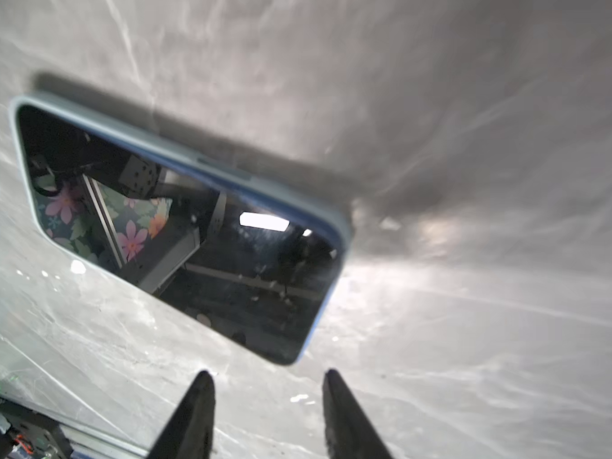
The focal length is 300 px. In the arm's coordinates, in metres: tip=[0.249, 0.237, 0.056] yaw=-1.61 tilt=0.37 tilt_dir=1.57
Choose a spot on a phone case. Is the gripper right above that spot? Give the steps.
Phone case: at (332, 279)
Going straight down, the gripper lands at: (295, 293)
Offset right in the picture ~ 0.015 m
Offset up in the picture ~ 0.011 m
Picture right, in the arm's axes = (cos(yaw), sin(yaw)) = (cos(-1.61), sin(-1.61)) = (-0.039, -0.999)
Picture up, in the arm's axes = (-sin(yaw), cos(yaw)) = (0.999, -0.039)
Move = offset right * picture right + offset up * picture up = 0.015 * (-0.039, -0.999) + 0.011 * (0.999, -0.039) = (0.010, -0.015) m
Target = tip + move = (0.249, 0.237) + (0.010, -0.015) = (0.259, 0.222) m
Distance to move = sqrt(0.010**2 + (-0.015)**2) = 0.018 m
Lined up (within 0.02 m)? 0.018 < 0.02, so yes
